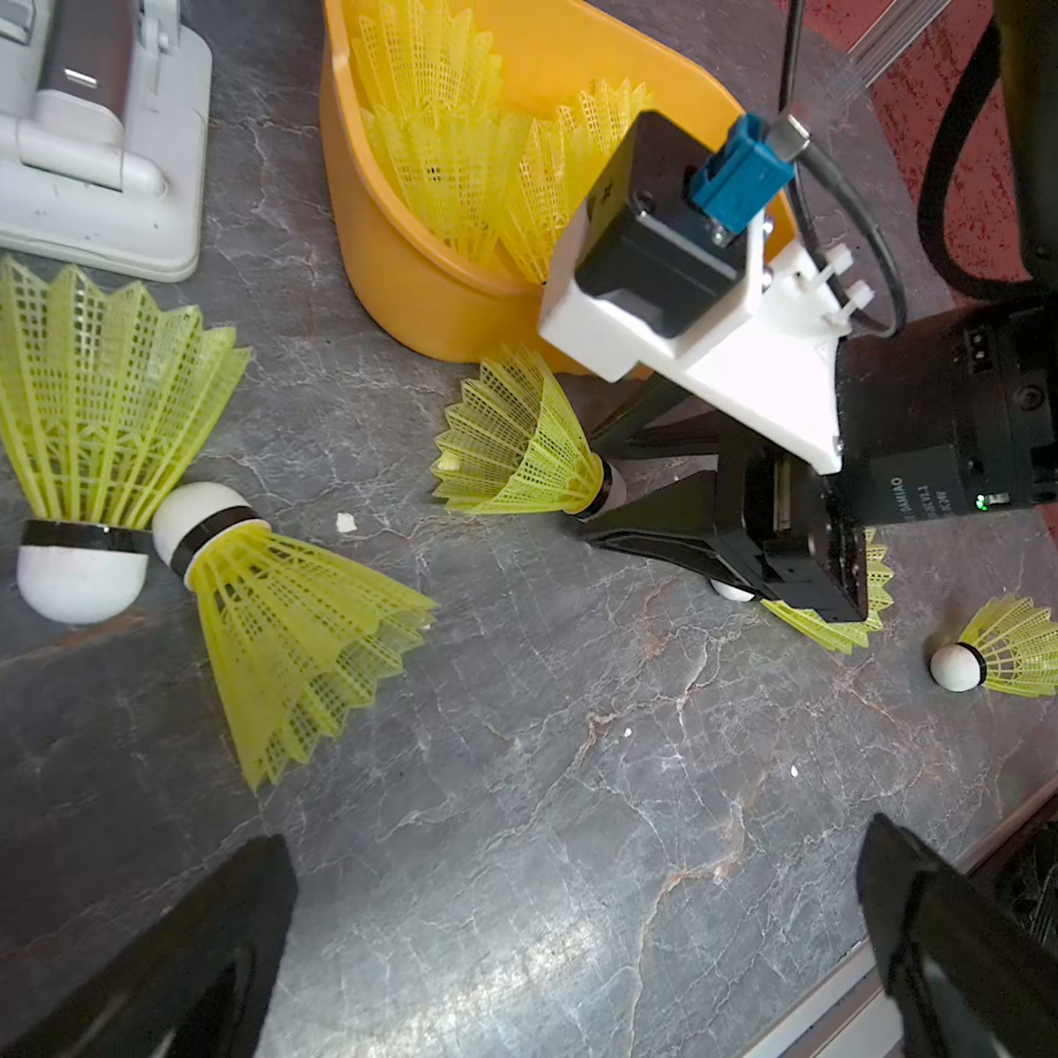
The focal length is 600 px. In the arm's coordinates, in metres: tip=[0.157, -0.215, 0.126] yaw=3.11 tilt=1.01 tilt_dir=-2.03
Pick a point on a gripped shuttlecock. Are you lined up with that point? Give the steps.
Gripped shuttlecock: at (106, 376)
Going straight down, the gripper lands at: (372, 833)
Offset right in the picture ≈ -0.089 m
Offset up in the picture ≈ 0.098 m
Picture right, in the arm's axes = (cos(yaw), sin(yaw)) = (cos(3.11), sin(3.11)) = (-1.000, 0.032)
Picture up, in the arm's axes = (-sin(yaw), cos(yaw)) = (-0.032, -1.000)
Move = offset right × picture right + offset up × picture up = -0.089 × (-1.000, 0.032) + 0.098 × (-0.032, -1.000) = (0.086, -0.101) m
Target = tip + move = (0.157, -0.215) + (0.086, -0.101) = (0.243, -0.316) m
Distance to move = √(0.086² + (-0.101)²) = 0.133 m
Lined up (within 0.02 m)? 0.133 ≥ 0.02, so no
